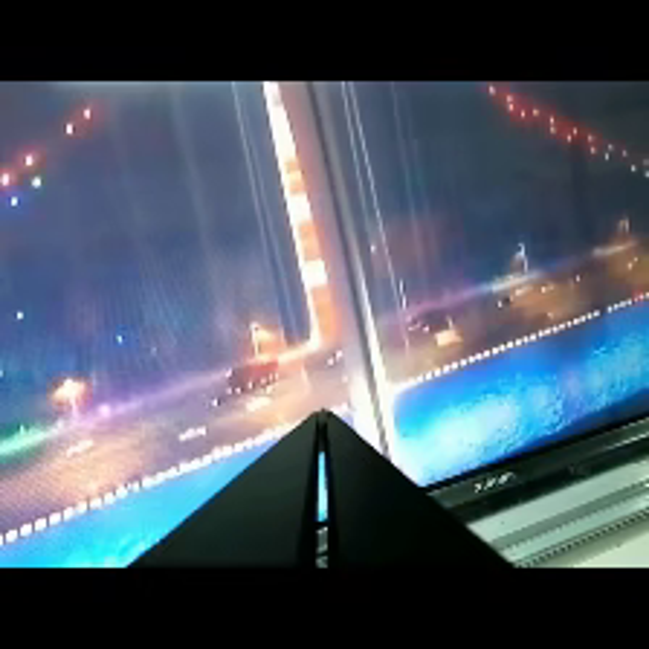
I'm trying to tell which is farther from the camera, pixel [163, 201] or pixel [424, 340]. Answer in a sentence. That would be pixel [424, 340].
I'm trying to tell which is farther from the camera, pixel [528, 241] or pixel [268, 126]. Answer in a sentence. That would be pixel [528, 241].
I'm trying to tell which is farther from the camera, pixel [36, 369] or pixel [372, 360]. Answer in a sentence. That would be pixel [372, 360].
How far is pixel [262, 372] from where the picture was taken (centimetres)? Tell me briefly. Estimated at 35.1 cm.
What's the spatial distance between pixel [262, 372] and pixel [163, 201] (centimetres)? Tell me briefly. Straight line: 9.6 cm.
